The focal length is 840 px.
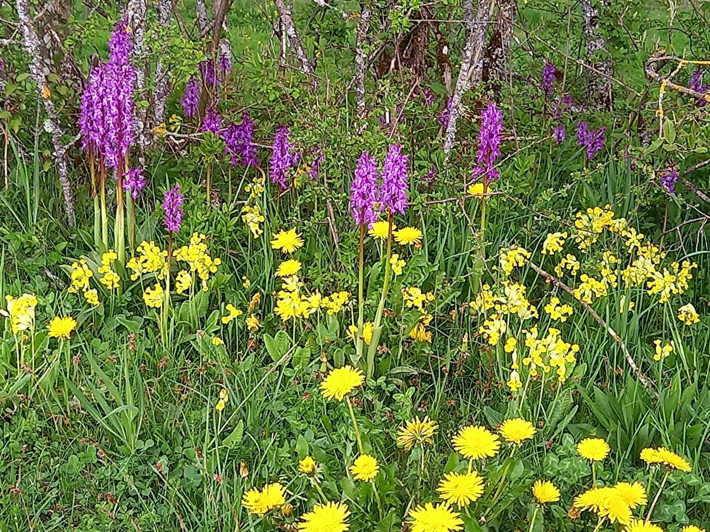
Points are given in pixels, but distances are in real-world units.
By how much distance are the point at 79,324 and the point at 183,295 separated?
330 mm

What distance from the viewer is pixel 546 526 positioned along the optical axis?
1.80 meters

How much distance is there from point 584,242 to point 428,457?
103 cm

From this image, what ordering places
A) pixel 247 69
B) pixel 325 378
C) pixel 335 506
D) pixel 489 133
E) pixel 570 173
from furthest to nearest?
pixel 247 69
pixel 570 173
pixel 489 133
pixel 325 378
pixel 335 506

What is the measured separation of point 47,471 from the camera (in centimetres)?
198

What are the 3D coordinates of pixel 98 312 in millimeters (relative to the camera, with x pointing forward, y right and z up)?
(2492, -769, -141)

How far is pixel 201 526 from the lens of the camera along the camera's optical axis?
1.82 meters

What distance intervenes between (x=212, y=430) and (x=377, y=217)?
80 cm

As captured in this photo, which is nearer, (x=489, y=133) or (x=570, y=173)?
(x=489, y=133)

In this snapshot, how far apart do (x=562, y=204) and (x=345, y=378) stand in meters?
1.72

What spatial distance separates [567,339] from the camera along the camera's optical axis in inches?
96.4

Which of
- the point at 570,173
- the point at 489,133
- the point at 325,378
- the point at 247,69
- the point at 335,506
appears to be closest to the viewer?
the point at 335,506

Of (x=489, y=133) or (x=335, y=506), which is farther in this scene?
(x=489, y=133)

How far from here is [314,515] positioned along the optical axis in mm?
1557

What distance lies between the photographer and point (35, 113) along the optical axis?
3195 mm

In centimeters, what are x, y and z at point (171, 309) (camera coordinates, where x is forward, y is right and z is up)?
(242, -53, -13)

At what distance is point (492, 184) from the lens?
2.70m

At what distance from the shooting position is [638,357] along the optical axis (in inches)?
93.7

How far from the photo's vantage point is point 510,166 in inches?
119

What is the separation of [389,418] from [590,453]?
1.97ft

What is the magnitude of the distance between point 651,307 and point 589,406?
1.49ft

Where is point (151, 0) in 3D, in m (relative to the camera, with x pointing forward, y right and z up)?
(3.02, -0.74, 0.96)

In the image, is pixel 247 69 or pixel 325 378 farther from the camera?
pixel 247 69
